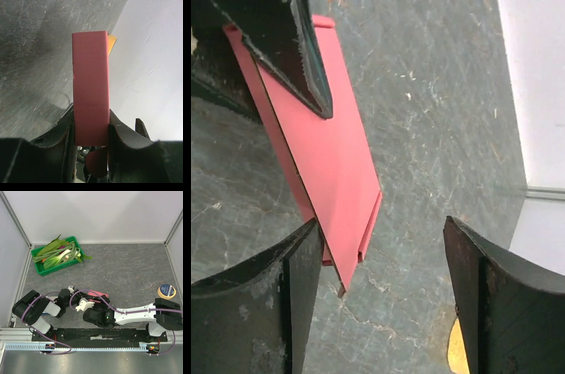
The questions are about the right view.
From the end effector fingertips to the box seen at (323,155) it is 1.8 in.
